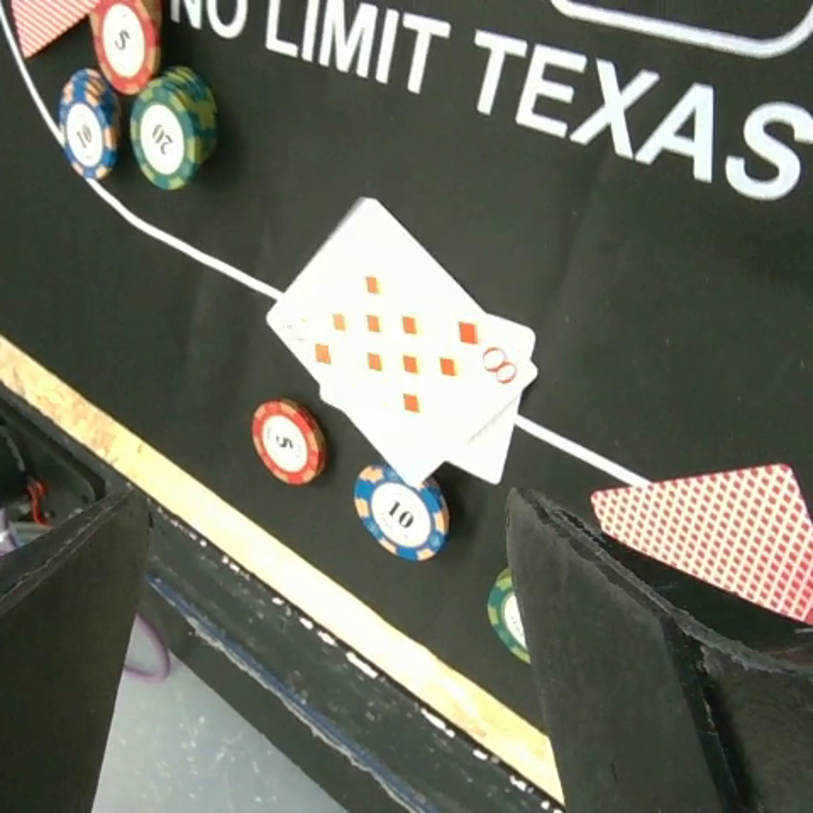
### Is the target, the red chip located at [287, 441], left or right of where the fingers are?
Relative to the end effector, the red chip located at [287, 441] falls on the left.

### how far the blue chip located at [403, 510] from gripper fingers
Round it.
From the end effector fingertips to the blue chip located at [403, 510] it is 0.15 metres.

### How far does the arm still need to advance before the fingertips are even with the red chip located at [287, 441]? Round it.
The axial distance from the jaws to the red chip located at [287, 441] is 0.14 metres.

